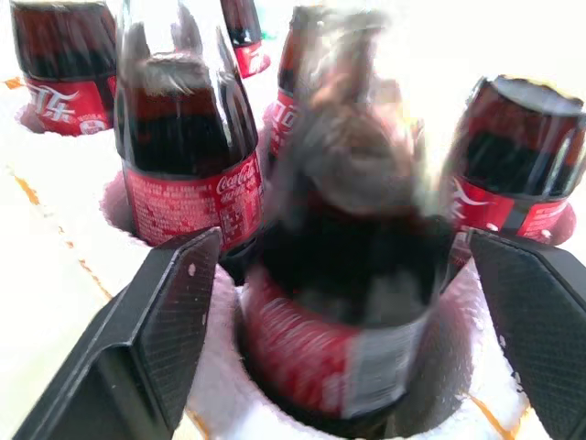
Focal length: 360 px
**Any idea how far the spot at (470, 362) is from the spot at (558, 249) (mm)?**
36 millimeters

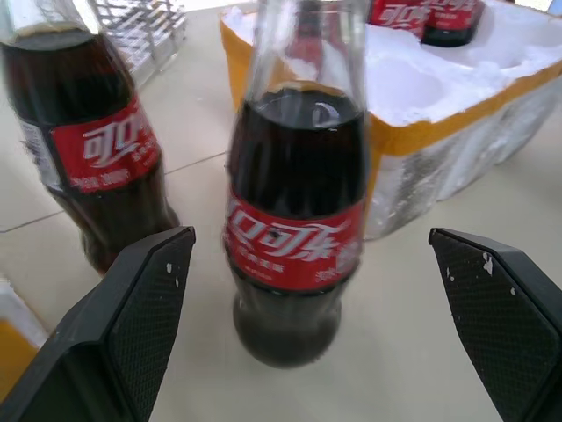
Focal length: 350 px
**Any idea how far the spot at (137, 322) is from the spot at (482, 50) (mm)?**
351 millimeters

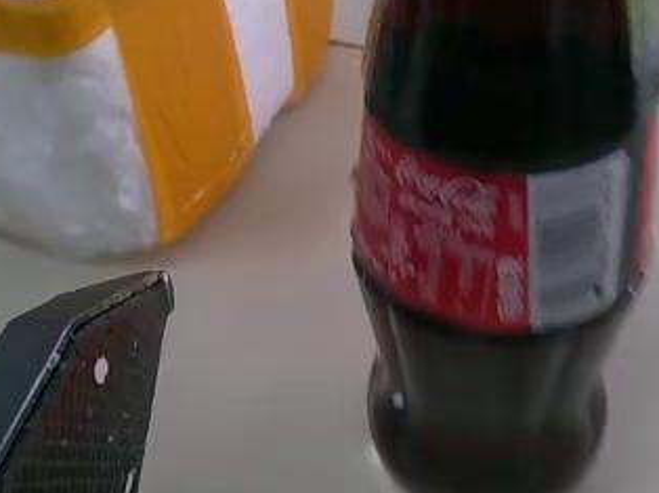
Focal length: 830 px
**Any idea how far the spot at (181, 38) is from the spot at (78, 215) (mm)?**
60 millimeters

